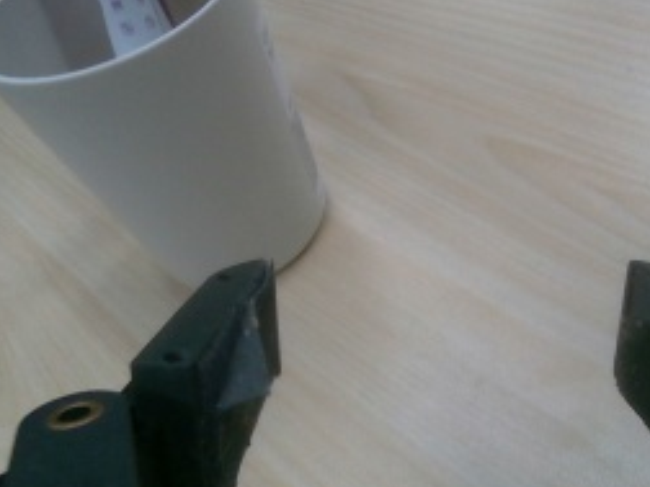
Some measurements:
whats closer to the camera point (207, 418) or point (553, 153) point (207, 418)
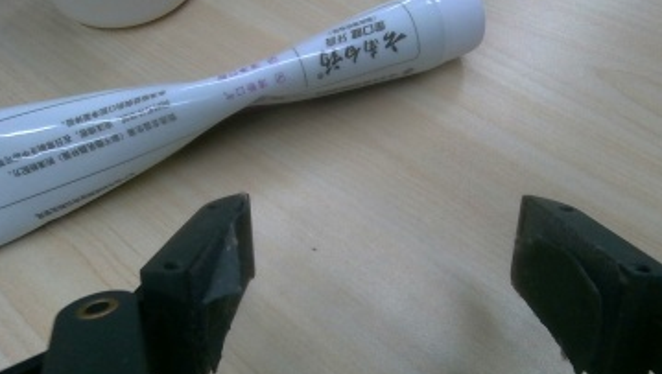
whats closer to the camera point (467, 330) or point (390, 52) point (467, 330)
